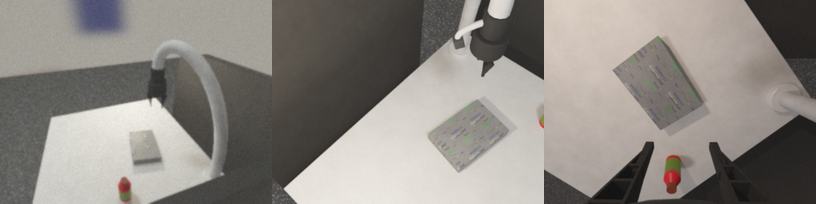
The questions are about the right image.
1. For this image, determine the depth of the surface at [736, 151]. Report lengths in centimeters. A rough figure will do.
46 centimetres
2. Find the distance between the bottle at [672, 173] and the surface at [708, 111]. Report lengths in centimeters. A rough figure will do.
22 centimetres
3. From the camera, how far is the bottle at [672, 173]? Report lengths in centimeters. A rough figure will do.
39 centimetres
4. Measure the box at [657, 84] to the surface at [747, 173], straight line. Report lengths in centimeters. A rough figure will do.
53 centimetres
